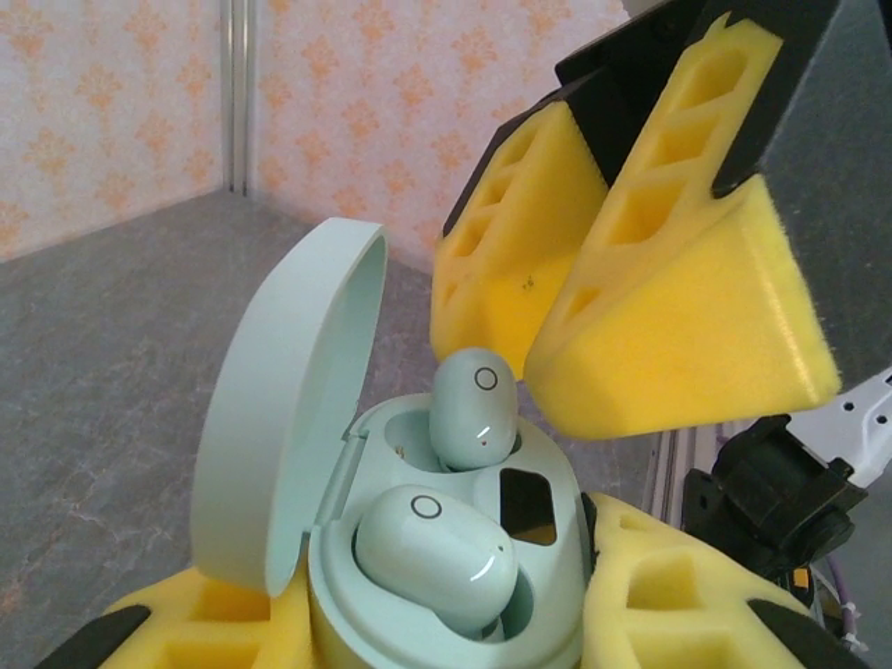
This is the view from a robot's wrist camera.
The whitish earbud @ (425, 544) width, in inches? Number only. 0.5
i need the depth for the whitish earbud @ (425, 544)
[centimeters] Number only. 6.5
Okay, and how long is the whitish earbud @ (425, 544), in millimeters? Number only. 21
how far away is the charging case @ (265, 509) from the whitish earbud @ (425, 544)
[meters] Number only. 0.020
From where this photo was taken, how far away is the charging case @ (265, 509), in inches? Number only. 2.2
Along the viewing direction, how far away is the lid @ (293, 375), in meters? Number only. 0.054
